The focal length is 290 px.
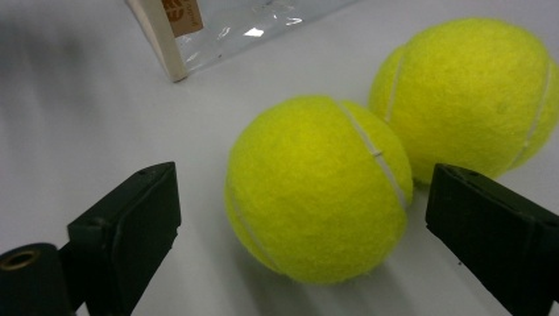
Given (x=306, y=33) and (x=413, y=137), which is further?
(x=306, y=33)

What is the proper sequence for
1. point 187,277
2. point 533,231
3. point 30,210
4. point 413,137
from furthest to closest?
point 30,210, point 187,277, point 413,137, point 533,231

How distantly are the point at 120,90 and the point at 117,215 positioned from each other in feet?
0.491

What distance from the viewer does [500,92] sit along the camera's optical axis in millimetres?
87

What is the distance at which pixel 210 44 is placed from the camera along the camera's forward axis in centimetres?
19.7

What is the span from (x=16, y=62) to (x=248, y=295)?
0.231 m

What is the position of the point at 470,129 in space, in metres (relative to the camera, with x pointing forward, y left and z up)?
(0.091, -0.061, 0.009)

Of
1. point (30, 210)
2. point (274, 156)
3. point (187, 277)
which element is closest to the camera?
point (274, 156)

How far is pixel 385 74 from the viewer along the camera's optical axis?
113mm

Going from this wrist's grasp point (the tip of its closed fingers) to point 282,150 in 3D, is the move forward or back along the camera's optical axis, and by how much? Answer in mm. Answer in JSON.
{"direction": "back", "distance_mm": 31}

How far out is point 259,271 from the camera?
12.6 cm

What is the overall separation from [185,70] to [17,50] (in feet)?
0.458

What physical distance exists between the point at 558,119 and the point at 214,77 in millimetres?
165

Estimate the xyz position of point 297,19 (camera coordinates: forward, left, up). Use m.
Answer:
(0.202, -0.013, 0.098)

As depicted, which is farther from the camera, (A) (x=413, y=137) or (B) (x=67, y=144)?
(B) (x=67, y=144)

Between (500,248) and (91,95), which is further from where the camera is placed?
(91,95)

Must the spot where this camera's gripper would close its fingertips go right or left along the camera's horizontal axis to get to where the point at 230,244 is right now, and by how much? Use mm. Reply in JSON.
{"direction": "left", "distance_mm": 31}

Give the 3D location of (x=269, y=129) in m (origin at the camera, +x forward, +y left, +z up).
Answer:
(0.088, 0.003, 0.009)

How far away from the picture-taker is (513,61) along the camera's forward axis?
87mm

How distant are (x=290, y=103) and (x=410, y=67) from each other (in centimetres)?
4.6

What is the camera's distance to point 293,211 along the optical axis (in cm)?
7.7

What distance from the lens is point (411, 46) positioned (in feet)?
0.348

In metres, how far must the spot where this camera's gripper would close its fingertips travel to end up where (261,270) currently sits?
0.048

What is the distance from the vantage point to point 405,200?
89mm

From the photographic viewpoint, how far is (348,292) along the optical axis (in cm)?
11.9

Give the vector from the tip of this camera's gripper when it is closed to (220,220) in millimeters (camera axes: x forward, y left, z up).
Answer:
(26, 37, -24)

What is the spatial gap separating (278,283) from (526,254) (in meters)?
0.089
